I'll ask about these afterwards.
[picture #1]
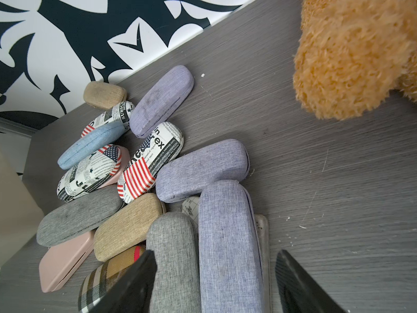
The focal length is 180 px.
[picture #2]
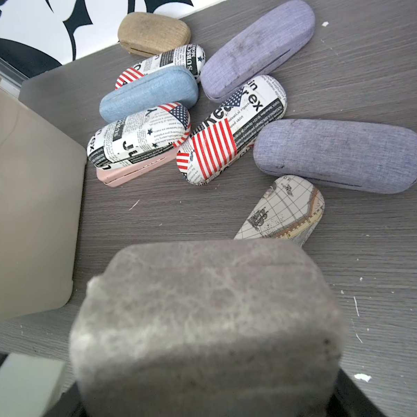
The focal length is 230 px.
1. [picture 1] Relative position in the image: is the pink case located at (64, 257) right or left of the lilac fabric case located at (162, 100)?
left
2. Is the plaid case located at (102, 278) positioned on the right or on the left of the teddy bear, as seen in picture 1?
left
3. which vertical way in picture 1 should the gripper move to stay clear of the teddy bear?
down
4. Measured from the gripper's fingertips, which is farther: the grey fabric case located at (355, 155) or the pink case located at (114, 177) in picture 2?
the pink case
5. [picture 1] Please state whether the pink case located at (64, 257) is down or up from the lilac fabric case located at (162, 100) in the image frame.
down
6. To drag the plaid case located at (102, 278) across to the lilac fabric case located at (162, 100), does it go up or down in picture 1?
up
